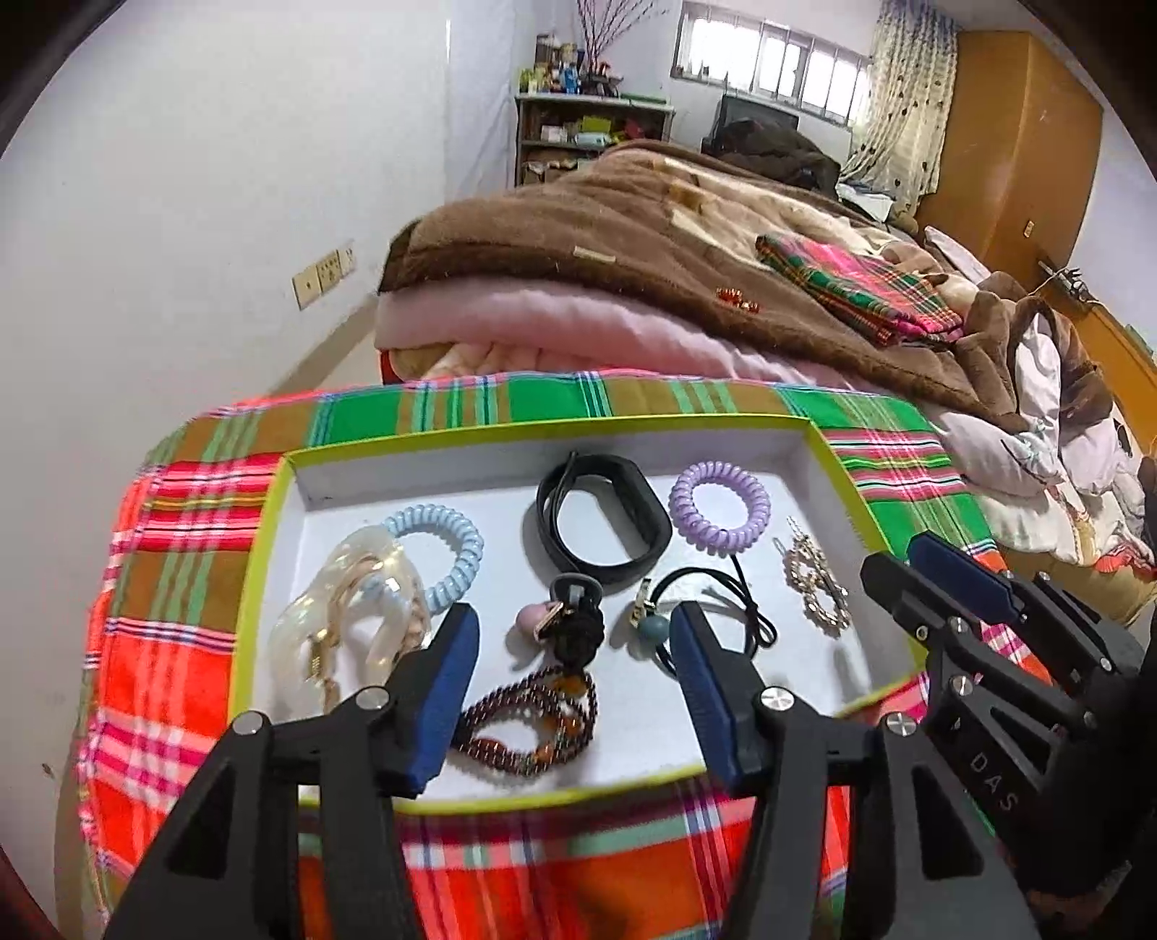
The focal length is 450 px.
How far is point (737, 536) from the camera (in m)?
0.198
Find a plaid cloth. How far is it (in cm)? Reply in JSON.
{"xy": [588, 869], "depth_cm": 11.6}
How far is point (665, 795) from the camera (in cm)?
13.5
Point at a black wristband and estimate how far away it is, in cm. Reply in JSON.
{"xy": [644, 510], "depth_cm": 19.4}
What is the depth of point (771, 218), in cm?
76.2
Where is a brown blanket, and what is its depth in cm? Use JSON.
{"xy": [656, 223], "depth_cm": 48.5}
